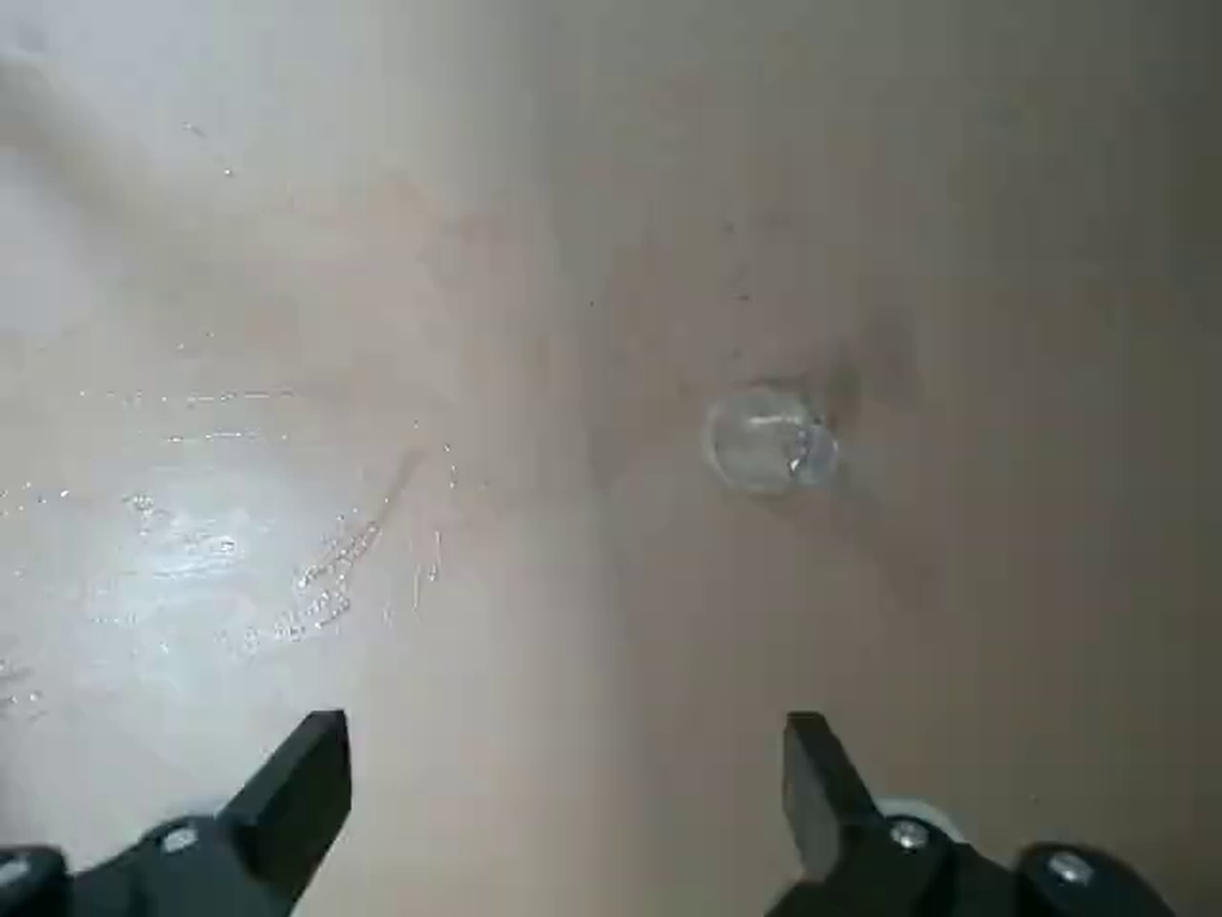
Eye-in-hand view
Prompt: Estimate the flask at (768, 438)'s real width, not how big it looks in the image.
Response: 108 mm

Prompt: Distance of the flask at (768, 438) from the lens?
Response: 603 mm

